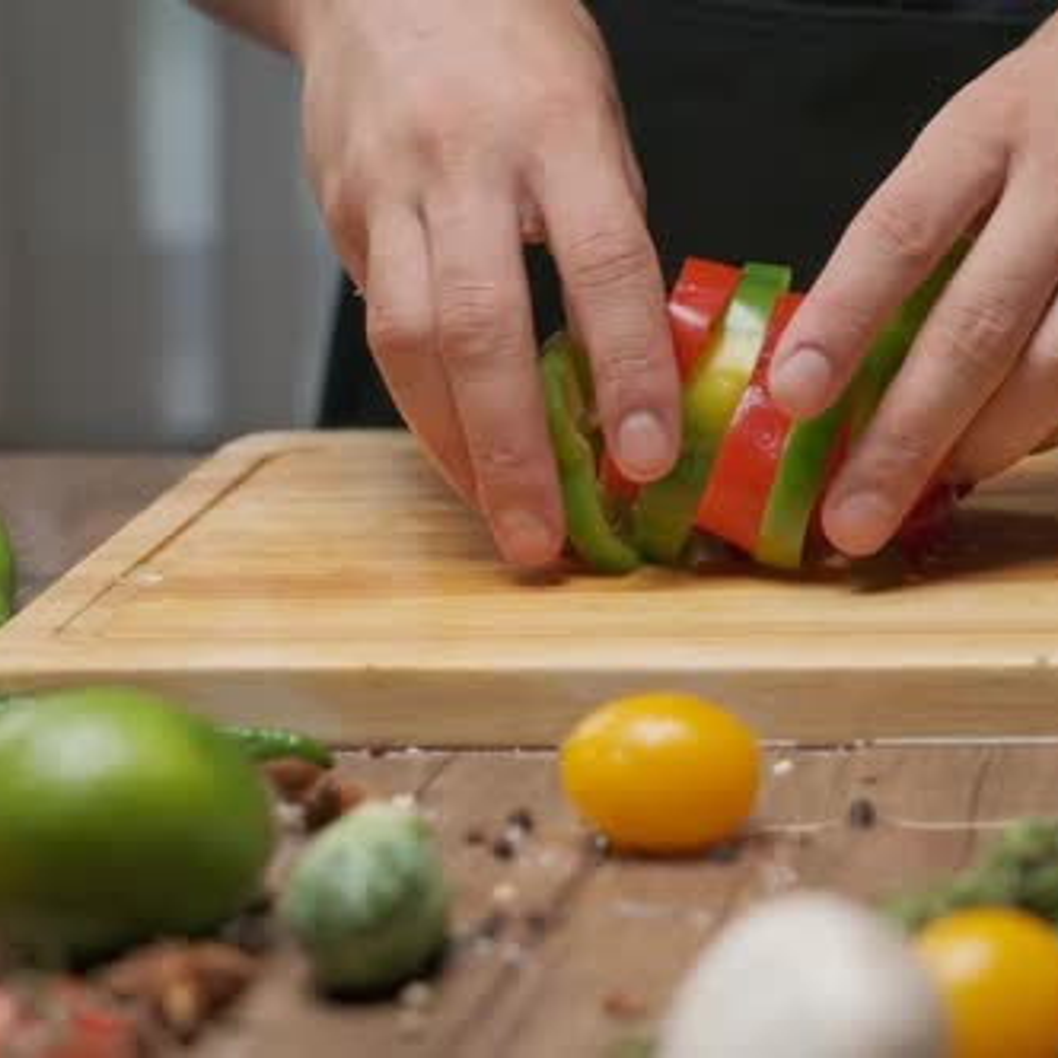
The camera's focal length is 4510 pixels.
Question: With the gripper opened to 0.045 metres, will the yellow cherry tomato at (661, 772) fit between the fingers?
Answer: Yes

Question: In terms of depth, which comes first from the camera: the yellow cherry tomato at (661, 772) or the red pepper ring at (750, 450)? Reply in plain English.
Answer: The yellow cherry tomato is closer.

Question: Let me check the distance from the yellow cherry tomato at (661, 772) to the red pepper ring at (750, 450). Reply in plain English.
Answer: Around 0.213 metres, point to point.

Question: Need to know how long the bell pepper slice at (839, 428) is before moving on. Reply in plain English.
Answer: Roughly 0.079 metres at its longest.

